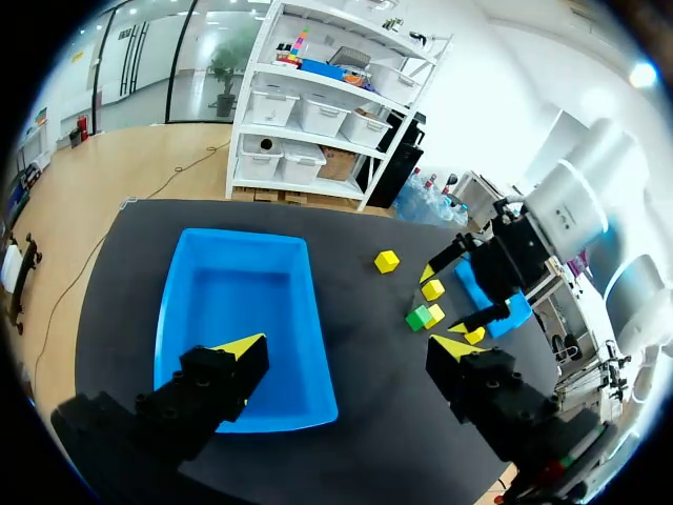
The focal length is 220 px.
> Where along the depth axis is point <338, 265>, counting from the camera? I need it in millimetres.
388 millimetres.
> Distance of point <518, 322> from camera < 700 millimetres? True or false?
True.
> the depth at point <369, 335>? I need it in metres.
0.320 metres.
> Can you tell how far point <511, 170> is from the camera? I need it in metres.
2.569 metres.
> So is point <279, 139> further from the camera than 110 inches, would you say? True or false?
False.
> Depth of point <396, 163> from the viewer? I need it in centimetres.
169.7 centimetres.
